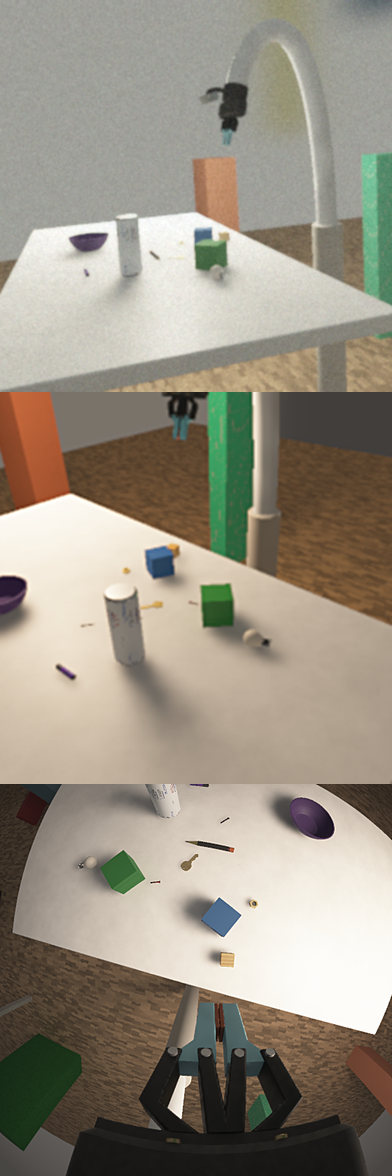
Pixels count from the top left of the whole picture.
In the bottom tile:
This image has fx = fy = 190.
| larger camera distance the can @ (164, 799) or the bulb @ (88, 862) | The bulb. |
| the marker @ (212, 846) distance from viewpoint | 32.6 cm. |
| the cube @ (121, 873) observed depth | 30.2 cm. |
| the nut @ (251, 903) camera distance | 35.4 cm. |
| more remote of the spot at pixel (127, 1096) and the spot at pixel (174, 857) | The spot at pixel (127, 1096). |
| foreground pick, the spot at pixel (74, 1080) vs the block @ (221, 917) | The block @ (221, 917). |
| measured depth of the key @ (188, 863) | 34.4 cm. |
